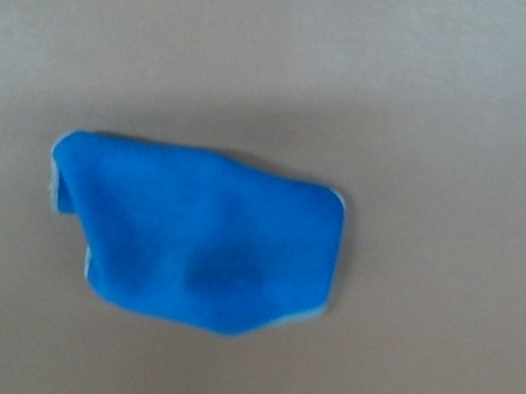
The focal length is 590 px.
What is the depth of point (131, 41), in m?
0.43
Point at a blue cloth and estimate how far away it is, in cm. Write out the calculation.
Pixel: (207, 242)
Endpoints: (54, 201), (334, 272)
Apparent size = √((334 - 54)² + (272 - 201)²) = 289 px
True size ≈ 22.4 cm
Depth = focal length · true size / apparent size = 590 · 22.4 / 289 = 45.7 cm
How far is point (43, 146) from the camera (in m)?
0.47
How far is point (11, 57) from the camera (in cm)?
44.8
